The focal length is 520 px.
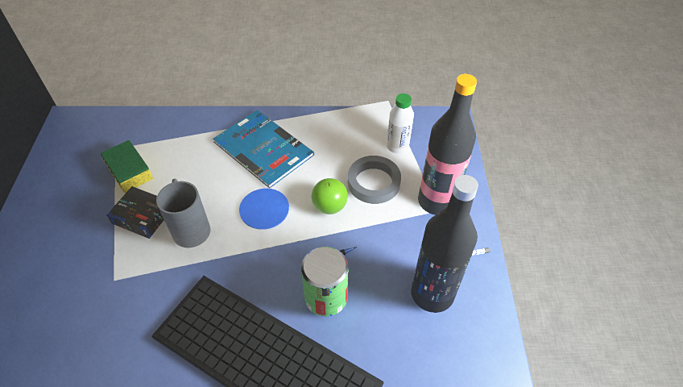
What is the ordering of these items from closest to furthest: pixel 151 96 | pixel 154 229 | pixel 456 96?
pixel 456 96 → pixel 154 229 → pixel 151 96

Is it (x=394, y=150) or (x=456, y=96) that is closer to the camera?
(x=456, y=96)

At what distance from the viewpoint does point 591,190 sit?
2.02 m

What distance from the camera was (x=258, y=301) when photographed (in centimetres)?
89.0

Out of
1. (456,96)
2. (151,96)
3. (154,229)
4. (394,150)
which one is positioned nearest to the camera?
(456,96)

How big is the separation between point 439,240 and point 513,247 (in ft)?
4.03

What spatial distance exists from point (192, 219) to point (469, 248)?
472 mm

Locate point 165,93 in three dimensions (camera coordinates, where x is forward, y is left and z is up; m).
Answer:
(2.353, 0.801, 0.456)

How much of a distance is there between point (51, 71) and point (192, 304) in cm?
207.9

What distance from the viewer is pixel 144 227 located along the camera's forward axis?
946mm

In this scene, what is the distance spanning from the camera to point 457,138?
0.84 meters

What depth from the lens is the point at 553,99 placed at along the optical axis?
2.34 meters

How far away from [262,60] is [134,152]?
1.56 meters

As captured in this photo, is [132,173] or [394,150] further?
[394,150]

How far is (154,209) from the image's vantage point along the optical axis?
3.188 ft

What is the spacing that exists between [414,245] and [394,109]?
27.4cm

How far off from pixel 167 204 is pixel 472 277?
0.56 metres

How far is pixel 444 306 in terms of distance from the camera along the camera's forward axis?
0.86 m

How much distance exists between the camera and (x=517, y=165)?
82.39 inches

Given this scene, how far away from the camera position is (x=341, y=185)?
97.5 cm

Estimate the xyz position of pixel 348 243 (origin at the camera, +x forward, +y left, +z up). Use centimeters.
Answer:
(96.3, -1.3, -9.2)

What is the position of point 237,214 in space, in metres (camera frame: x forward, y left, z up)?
(1.002, 0.202, -0.040)

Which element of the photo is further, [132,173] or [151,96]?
[151,96]
